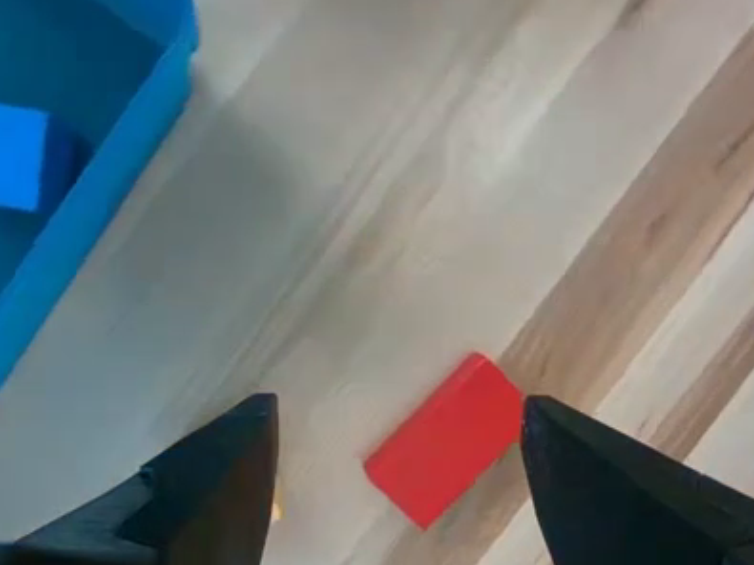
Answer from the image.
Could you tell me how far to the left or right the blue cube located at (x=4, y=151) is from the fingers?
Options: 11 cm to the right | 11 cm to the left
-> 11 cm to the left
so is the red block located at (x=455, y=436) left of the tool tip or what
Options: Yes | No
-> No
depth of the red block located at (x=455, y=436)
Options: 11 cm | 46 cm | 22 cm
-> 22 cm
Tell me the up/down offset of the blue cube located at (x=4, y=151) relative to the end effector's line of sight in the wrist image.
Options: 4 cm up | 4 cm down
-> 4 cm up
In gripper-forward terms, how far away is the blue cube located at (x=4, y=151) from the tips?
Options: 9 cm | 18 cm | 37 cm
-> 9 cm
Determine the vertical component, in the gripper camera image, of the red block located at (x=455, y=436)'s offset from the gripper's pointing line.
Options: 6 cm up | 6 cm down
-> 6 cm down
